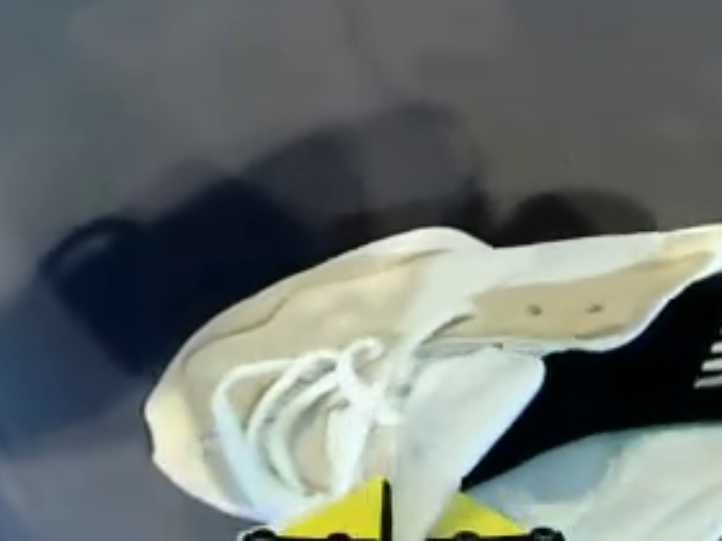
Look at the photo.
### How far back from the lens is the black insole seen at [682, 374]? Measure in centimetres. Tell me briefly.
Around 16.9 cm.

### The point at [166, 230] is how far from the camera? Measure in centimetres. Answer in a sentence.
It's about 26.2 cm away.

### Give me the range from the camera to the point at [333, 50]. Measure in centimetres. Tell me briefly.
Looks like 23.7 cm.

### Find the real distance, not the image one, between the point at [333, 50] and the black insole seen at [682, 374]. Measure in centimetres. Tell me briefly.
Straight line: 20.1 cm.

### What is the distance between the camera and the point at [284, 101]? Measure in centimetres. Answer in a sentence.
Its depth is about 24.4 cm.

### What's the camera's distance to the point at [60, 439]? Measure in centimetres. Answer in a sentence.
Its depth is about 28.8 cm.

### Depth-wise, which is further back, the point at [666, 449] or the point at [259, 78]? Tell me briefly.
The point at [259, 78], by depth.

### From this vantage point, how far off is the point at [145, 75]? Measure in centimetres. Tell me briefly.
Estimated at 26.7 cm.

